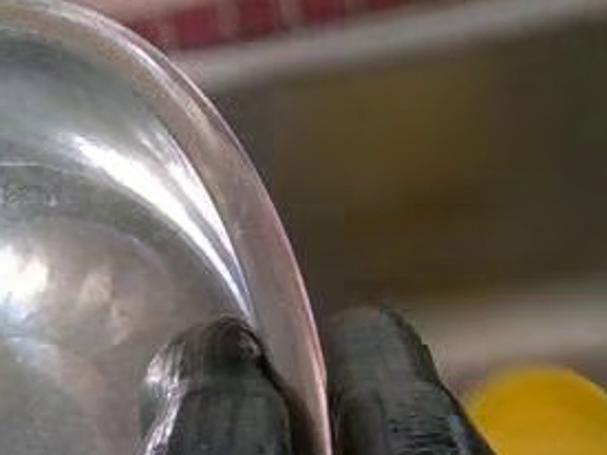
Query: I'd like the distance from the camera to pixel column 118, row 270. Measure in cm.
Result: 13.5cm
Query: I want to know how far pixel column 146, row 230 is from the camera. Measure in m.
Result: 0.130m
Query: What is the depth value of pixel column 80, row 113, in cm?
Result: 13.1cm
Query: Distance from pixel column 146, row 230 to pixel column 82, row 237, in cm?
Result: 1.6cm
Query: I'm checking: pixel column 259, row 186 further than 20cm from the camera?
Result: no
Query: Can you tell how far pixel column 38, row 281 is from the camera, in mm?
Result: 145mm
